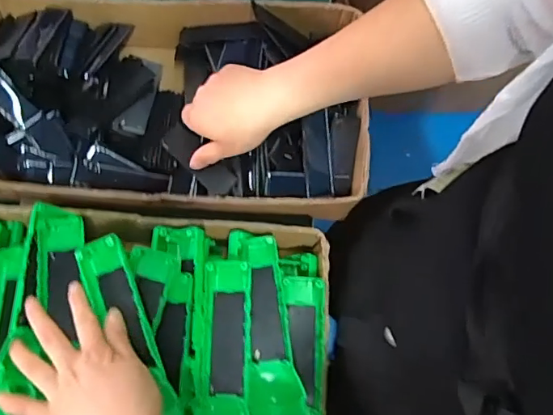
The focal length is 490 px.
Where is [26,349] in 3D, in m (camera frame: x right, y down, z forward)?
(-0.202, 0.115, 0.369)

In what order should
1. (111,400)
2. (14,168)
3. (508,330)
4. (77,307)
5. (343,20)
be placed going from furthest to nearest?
(343,20)
(14,168)
(77,307)
(111,400)
(508,330)

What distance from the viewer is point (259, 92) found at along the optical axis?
43.7 centimetres

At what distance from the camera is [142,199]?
19.07 inches

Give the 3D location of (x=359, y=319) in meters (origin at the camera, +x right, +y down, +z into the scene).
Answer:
(0.069, 0.096, 0.422)

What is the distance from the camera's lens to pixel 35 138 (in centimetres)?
49.9

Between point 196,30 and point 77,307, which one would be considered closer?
point 77,307

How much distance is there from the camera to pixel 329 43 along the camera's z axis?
41.4 centimetres

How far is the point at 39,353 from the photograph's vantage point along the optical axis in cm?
37.1

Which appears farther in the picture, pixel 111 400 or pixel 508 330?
pixel 111 400

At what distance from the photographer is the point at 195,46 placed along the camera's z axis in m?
0.558

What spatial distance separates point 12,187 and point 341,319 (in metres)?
0.345

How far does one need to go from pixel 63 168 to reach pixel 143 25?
193 millimetres

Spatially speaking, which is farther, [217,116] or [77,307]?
[217,116]

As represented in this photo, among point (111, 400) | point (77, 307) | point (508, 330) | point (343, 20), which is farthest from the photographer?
point (343, 20)

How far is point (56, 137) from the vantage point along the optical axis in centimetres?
50.6

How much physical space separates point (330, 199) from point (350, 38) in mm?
156

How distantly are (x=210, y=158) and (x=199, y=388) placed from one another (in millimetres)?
218

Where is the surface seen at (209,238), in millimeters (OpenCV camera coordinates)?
(-71, 32, 509)

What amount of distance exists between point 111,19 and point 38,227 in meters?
0.267

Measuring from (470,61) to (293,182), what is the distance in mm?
194

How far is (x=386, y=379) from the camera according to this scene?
0.401 m

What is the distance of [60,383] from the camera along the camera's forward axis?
35.0 cm
